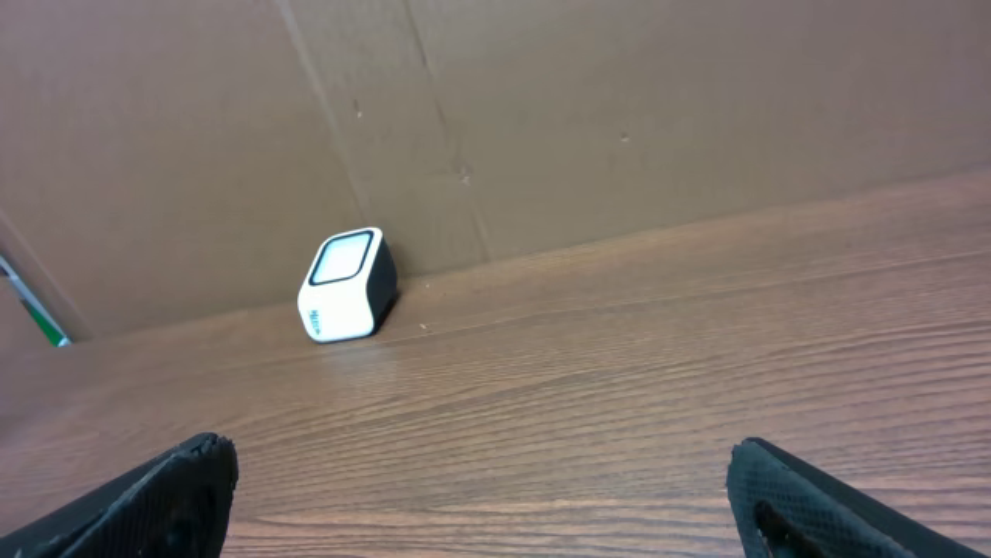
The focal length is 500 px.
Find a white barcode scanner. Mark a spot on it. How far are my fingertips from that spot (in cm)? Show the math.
Where the fingertips would meet: pixel (489, 461), depth ≈ 9.5 cm
White barcode scanner: pixel (346, 299), depth ≈ 55.5 cm
Forward = object depth − fingertip depth = 55.5 − 9.5 = 46.0 cm
Right of the fingertips ≈ -16.0 cm
Down from the fingertips ≈ -0.9 cm
Total distance = √(forward² + right² + down²) = √(46.0² + (-16.0)² + (-0.9)²) = 48.7 cm
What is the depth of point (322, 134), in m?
0.63
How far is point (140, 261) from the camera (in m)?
0.79
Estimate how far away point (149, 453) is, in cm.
48.2
